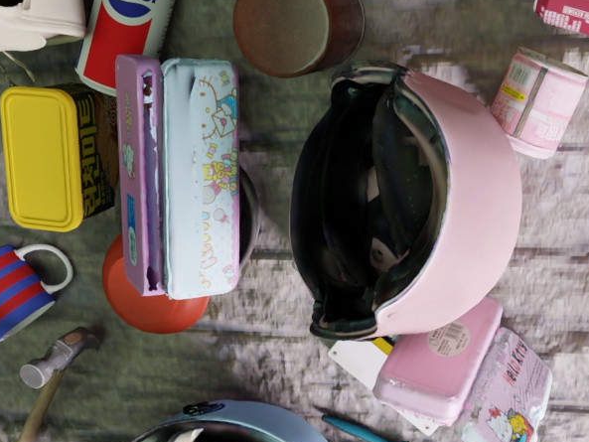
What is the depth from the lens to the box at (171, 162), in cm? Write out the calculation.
Edges: (176, 57), (182, 300)
Actual size across the view: about 22.0 cm
Size in pixels = sqrt((182 - 176)^2 + (300 - 57)^2) = 243 px
Focal length: about 910 px
Depth = focal length * actual size / size in pixels = 910 * 22.0 / 243 = 82.4 cm
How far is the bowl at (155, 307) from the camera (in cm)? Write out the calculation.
Edges: (104, 257), (197, 322)
Actual size across the view: about 11.8 cm
Size in pixels = sqrt((197 - 104)^2 + (322 - 257)^2) = 113 px
Depth = focal length * actual size / size in pixels = 910 * 11.8 / 113 = 95.0 cm
